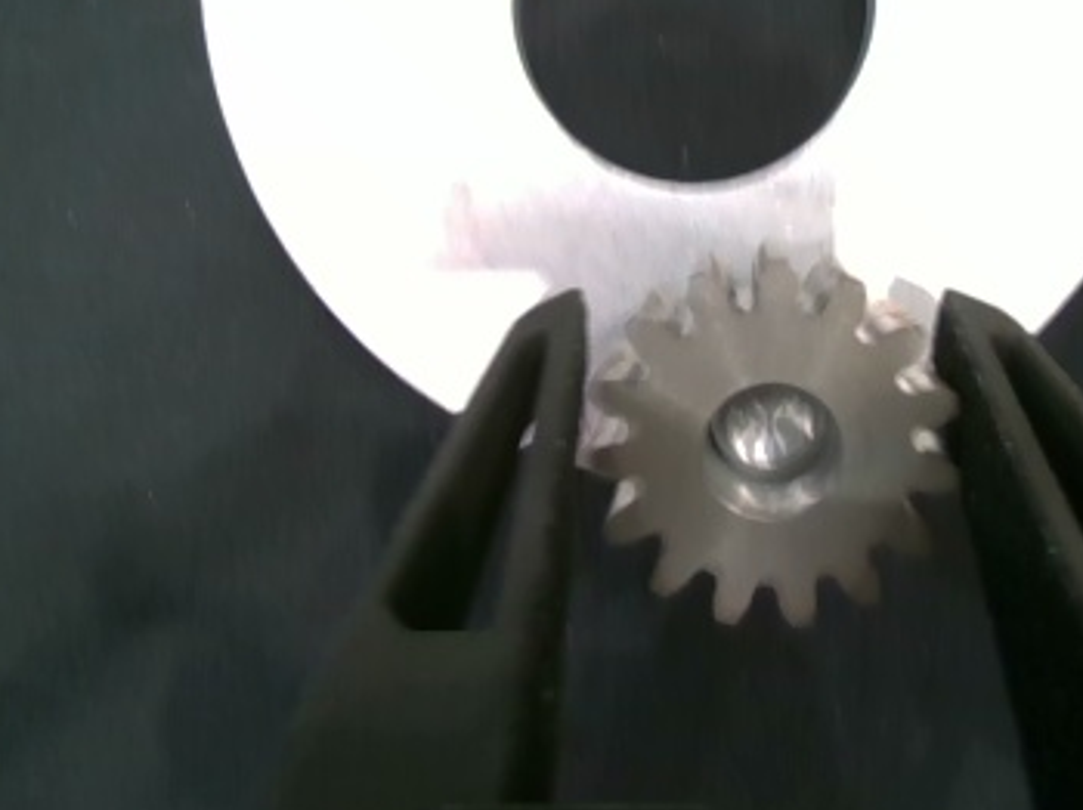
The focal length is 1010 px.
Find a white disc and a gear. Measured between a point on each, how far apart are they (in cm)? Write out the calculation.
White disc: at (450, 211), depth ≈ 14.6 cm
Gear: at (781, 403), depth ≈ 11.2 cm
Difference across the image ≈ 5.2 cm
Depth difference = 14.6 - 11.2 = 3.4 cm
Total distance = √(difference across the image² + depth difference²) = √(5.2² + 3.4²) = 6.2 cm
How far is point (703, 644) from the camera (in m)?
0.167
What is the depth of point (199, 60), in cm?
14.9
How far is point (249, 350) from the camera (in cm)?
15.9
